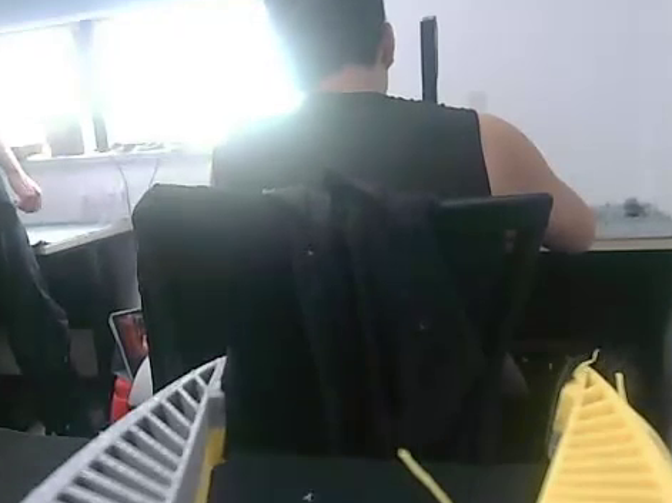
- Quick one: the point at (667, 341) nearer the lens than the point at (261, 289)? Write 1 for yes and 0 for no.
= 0
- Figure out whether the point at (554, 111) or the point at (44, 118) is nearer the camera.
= point at (554, 111)
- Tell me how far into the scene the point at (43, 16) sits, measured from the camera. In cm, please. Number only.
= 225
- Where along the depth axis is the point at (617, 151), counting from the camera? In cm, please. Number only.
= 156
